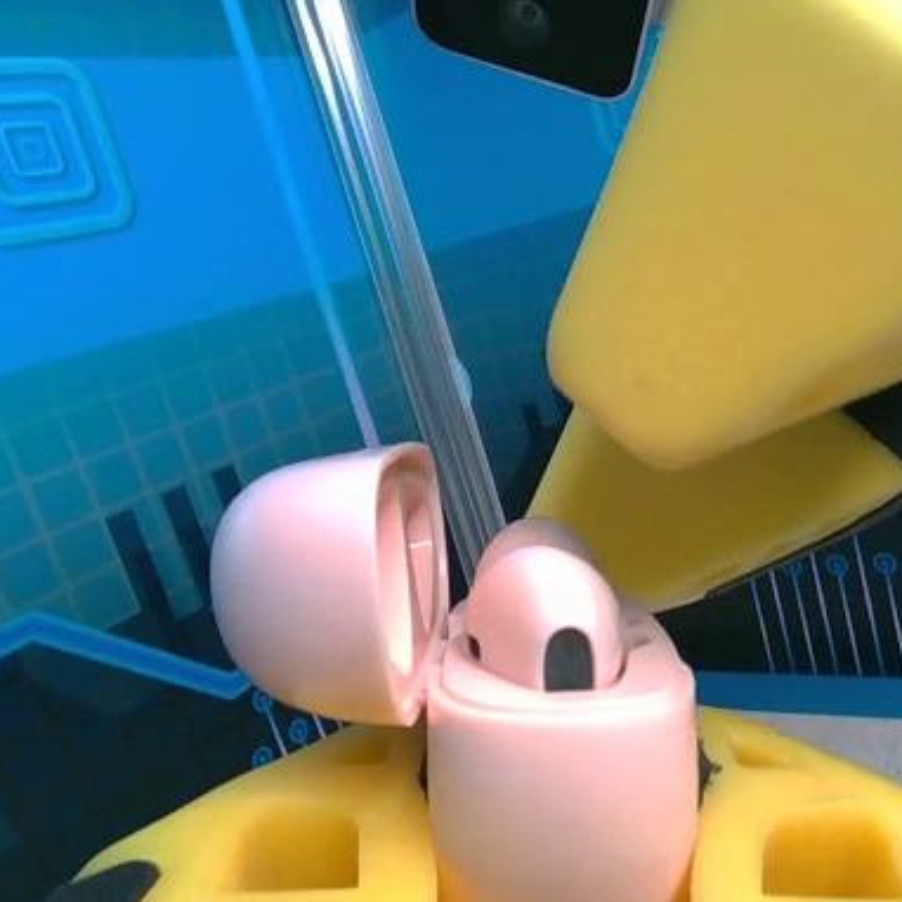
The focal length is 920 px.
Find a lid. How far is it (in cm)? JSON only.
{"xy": [329, 553], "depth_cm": 6.3}
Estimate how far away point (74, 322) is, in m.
0.600
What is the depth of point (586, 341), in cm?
7.2
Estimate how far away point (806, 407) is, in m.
0.070
